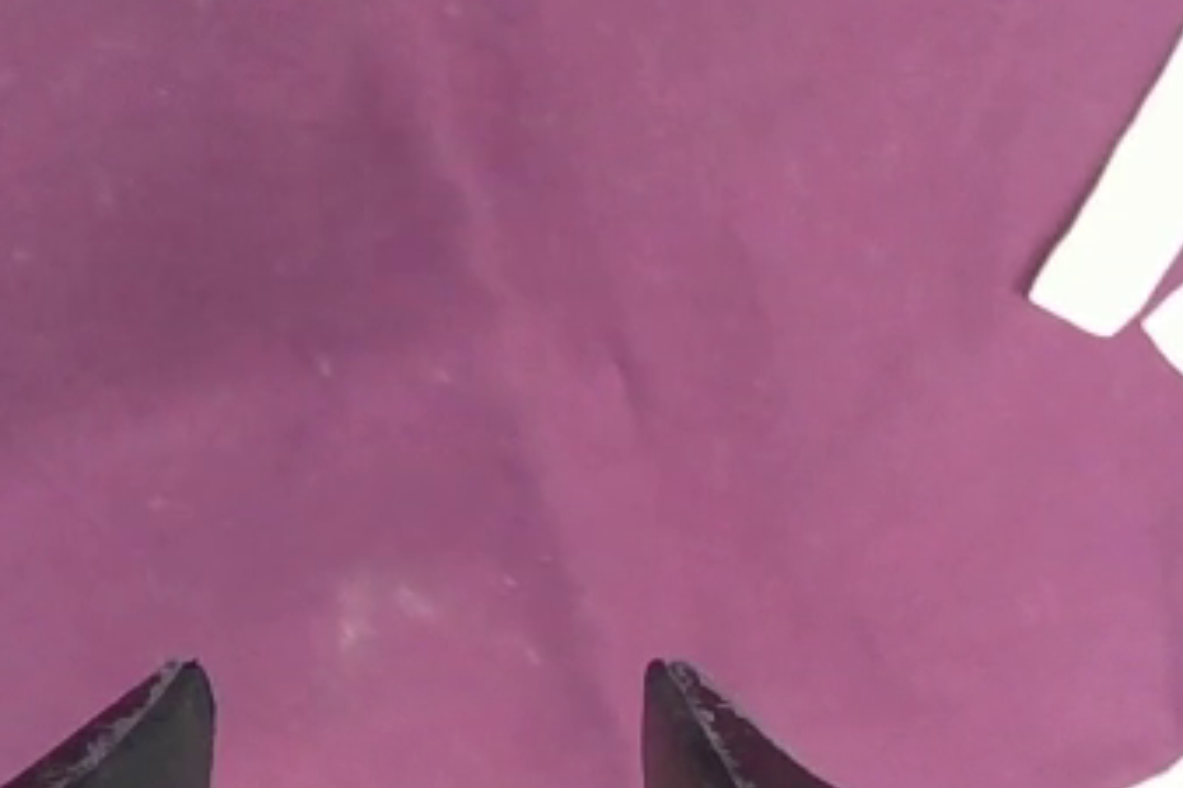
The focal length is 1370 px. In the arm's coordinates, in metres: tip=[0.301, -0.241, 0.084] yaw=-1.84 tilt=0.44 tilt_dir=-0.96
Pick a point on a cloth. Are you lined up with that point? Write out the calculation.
Cloth: at (362, 155)
Going straight down, the gripper lands at: (317, 414)
Gap right in the picture ≈ 0.008 m
Gap up in the picture ≈ 0.039 m
Picture right, in the arm's axes = (cos(yaw), sin(yaw)) = (cos(-1.84), sin(-1.84)) = (-0.266, -0.964)
Picture up, in the arm's axes = (-sin(yaw), cos(yaw)) = (0.964, -0.266)
Move = gap right × picture right + gap up × picture up = 0.008 × (-0.266, -0.964) + 0.039 × (0.964, -0.266) = (0.035, -0.018) m
New position = tip + move = (0.301, -0.241) + (0.035, -0.018) = (0.336, -0.259) m
Length of the move = √(0.035² + (-0.018)²) = 0.039 m
Lined up (within 0.02 m)? 0.039 ≥ 0.02, so no
